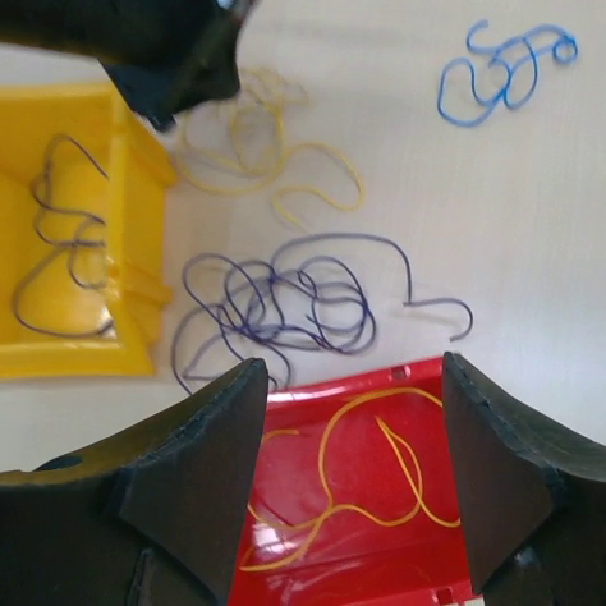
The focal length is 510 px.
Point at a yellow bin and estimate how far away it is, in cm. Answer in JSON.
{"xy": [137, 210], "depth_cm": 31.6}
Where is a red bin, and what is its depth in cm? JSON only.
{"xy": [375, 568], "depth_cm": 29.4}
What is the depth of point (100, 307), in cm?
35.2
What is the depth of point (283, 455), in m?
0.328
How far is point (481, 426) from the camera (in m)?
0.097
